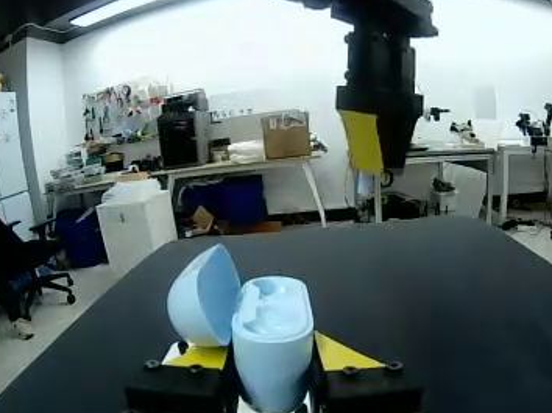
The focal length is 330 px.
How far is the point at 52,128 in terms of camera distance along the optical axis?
3034 millimetres

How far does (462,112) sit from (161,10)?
3.254 meters

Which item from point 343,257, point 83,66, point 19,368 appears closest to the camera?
point 343,257

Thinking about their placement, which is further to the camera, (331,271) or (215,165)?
(215,165)

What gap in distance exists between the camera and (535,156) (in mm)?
2725

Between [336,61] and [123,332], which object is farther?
[336,61]

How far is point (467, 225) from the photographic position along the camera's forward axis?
581 mm

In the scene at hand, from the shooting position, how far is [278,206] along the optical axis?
126.10 inches

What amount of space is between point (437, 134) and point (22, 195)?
13.131 ft

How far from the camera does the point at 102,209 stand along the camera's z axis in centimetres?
211.9

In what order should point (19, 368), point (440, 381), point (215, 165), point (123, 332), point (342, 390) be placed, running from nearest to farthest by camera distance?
point (342, 390), point (440, 381), point (123, 332), point (19, 368), point (215, 165)

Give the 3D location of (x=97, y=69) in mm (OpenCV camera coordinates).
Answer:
(-2040, -1576, 3132)

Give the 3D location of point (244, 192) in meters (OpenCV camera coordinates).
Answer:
(-0.274, -0.120, 2.816)

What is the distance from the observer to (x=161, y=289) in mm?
474

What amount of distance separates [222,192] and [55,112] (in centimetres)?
234.2

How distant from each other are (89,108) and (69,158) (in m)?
0.613

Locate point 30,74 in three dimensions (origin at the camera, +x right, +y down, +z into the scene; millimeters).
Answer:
(-2682, -1460, 2639)

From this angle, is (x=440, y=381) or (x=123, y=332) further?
(x=123, y=332)

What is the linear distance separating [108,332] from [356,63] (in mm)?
399

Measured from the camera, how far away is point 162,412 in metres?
0.070

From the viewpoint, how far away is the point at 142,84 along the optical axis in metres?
3.094

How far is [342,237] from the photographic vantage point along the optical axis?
610mm

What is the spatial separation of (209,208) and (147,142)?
3.653 ft
